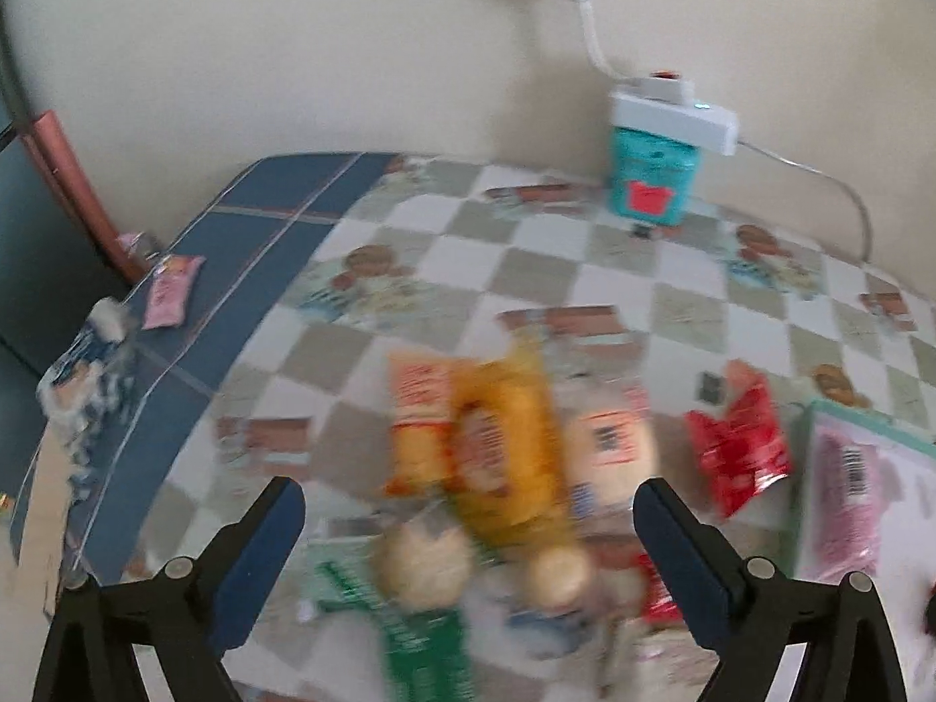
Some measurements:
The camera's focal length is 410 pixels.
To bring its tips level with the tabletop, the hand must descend 12 cm.
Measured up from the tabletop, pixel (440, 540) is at 4 cm.
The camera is 25 cm above the tabletop.
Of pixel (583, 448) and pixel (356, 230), pixel (583, 448) is higher.
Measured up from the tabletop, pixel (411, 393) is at 4 cm.
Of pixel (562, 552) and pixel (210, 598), pixel (210, 598) is higher.
